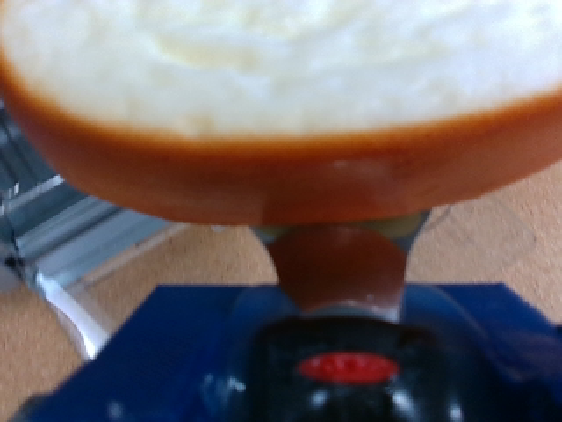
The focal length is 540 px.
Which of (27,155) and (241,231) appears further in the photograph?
(241,231)

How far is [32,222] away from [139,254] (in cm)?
10.4

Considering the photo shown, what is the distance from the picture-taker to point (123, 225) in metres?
0.349

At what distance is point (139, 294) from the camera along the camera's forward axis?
1.322 feet

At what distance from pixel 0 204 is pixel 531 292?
1.177 ft

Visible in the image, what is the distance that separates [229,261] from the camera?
1.355 feet

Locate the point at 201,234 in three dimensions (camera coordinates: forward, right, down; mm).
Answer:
(421, -70, 19)

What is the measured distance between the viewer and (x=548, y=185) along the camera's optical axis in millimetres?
436

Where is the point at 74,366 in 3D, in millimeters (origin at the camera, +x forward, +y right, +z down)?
(383, -153, 111)

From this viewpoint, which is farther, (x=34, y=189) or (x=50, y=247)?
(x=50, y=247)

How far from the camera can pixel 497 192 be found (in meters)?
0.434

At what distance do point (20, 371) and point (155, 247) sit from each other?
12.6 centimetres

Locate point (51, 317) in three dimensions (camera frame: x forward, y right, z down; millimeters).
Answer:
(397, -175, 79)

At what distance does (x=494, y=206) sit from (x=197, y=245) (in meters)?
0.237

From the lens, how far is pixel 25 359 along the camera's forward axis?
385mm

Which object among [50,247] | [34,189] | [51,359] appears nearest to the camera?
[34,189]

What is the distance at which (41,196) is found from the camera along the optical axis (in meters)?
0.294

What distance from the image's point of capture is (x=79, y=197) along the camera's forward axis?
32.3 centimetres

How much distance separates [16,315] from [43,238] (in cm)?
10.5

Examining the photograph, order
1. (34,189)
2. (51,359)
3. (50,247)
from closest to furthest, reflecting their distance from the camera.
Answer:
1. (34,189)
2. (50,247)
3. (51,359)

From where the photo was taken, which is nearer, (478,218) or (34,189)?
(34,189)

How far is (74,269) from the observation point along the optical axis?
1.122ft

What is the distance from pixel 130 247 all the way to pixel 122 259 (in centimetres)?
6.3
